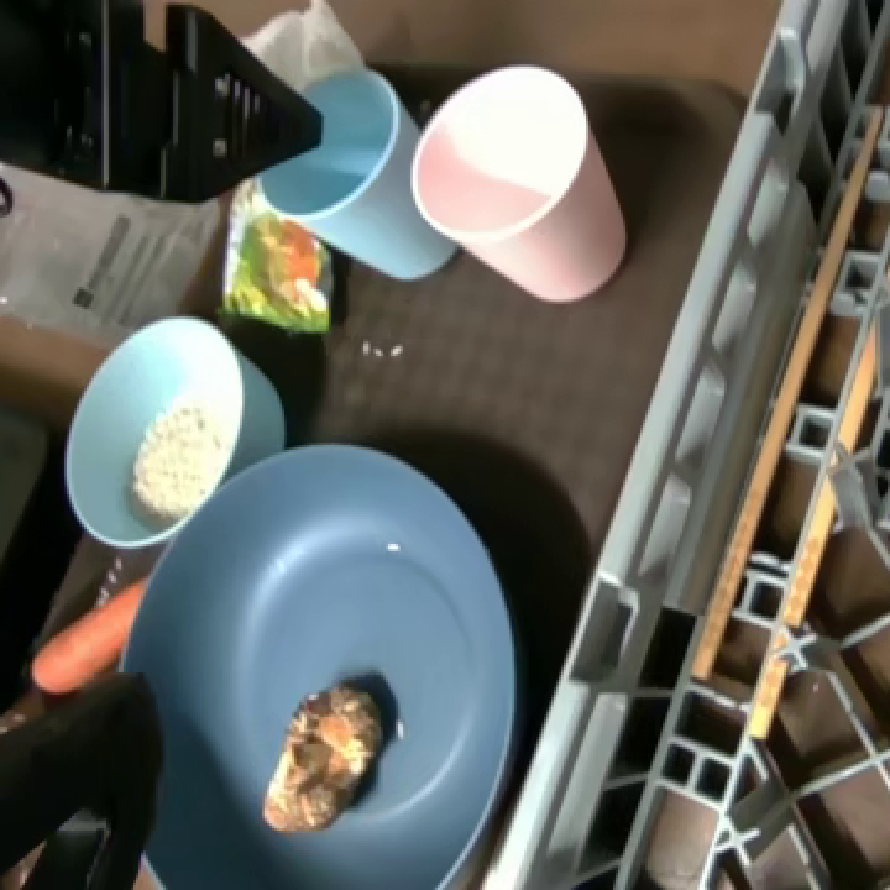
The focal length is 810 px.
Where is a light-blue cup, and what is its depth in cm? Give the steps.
Pixel: (352, 201)
Edge pixels: (337, 249), (410, 116)
Size in the image = √((410 − 337)² + (249 − 116)²) = 152 px
Actual size ≈ 6.8 cm
Depth = focal length × actual size / size in the image = 810 × 6.8 / 152 = 36.2 cm
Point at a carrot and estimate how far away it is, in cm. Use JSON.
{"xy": [82, 651], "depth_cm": 41.2}
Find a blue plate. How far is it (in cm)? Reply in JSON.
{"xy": [325, 582], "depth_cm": 38.8}
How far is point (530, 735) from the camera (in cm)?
32.7
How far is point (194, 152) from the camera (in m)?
0.29
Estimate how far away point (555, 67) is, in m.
0.43
